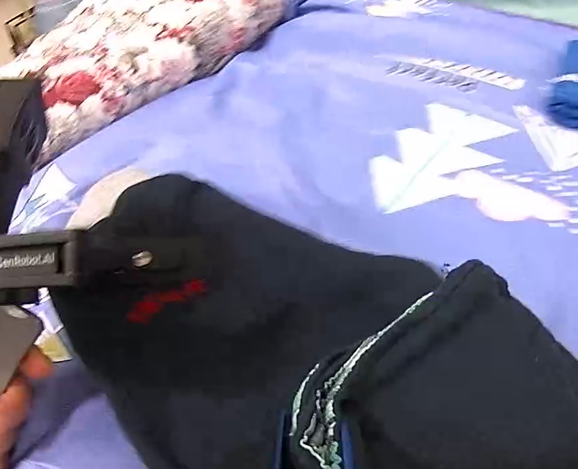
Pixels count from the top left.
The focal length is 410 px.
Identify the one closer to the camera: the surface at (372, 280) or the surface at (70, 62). the surface at (372, 280)
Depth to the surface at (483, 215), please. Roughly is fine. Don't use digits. twenty-seven centimetres
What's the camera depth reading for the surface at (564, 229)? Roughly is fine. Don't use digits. twenty-five centimetres
